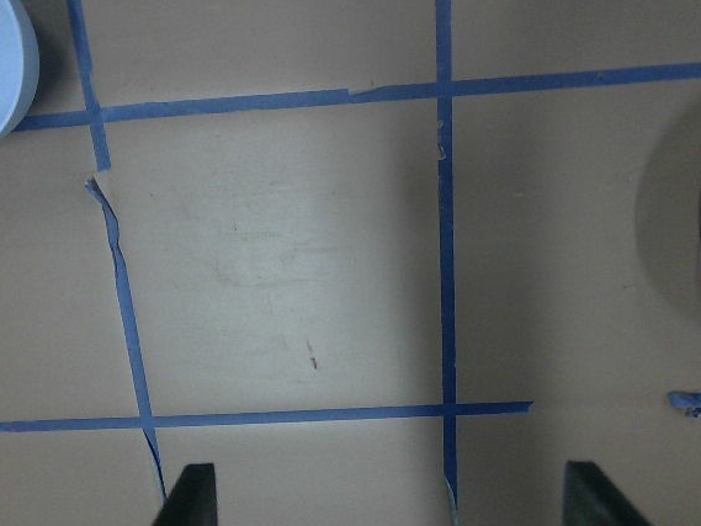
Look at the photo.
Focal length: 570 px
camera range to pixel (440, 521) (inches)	18.7
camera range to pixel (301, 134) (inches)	15.7
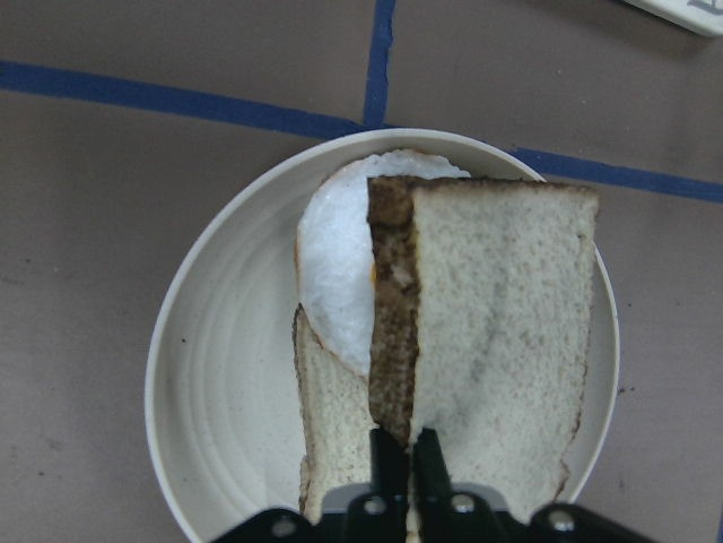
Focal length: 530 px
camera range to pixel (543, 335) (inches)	6.6
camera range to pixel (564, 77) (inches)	9.7
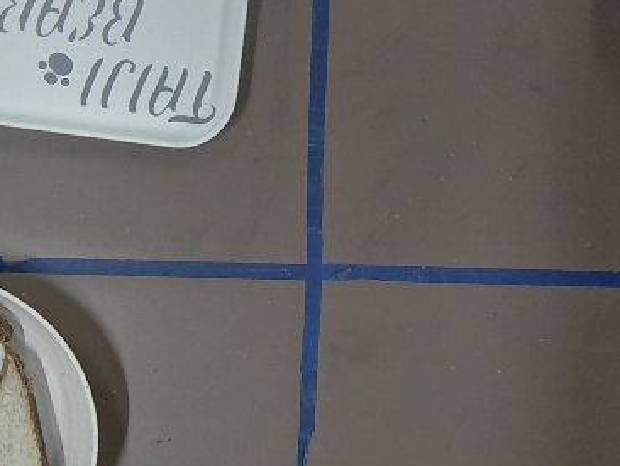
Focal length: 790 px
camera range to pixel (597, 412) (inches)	19.7
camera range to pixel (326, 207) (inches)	19.0
